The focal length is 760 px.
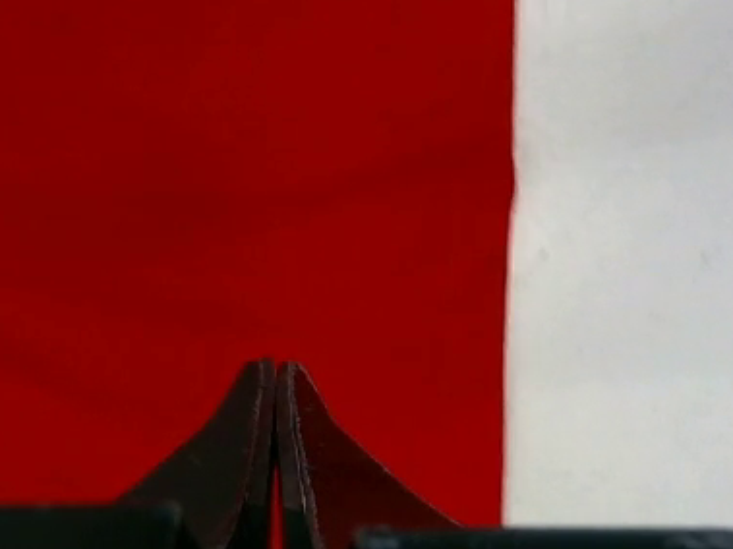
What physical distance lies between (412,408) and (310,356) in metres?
0.038

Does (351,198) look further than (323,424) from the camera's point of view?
Yes

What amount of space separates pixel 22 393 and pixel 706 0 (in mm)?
218

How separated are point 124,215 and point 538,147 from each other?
0.115 meters

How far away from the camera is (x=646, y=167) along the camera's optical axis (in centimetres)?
22.3

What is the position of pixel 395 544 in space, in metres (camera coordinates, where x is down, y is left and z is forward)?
(0.012, -0.001, 0.033)

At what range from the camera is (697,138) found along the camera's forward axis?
22.2 cm

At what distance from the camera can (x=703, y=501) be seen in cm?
27.2

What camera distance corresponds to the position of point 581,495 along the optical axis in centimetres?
26.3

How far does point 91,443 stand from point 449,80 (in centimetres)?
14.9

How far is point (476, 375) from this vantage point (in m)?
0.239

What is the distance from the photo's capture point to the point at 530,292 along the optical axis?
0.232m

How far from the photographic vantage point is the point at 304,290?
21.9cm

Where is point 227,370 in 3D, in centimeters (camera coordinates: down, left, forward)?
(2.9, 4.2, 22.4)

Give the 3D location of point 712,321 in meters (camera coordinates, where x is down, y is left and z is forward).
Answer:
(0.015, -0.106, 0.246)

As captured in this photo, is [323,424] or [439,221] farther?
[439,221]

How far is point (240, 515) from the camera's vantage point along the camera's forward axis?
0.245 ft

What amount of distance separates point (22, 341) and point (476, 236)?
0.134 meters

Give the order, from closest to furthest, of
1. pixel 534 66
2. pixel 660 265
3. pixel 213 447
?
pixel 213 447 → pixel 534 66 → pixel 660 265

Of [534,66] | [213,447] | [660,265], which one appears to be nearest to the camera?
[213,447]

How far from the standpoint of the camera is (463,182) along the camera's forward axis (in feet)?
0.706

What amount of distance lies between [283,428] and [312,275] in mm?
114

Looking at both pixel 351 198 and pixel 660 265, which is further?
pixel 660 265
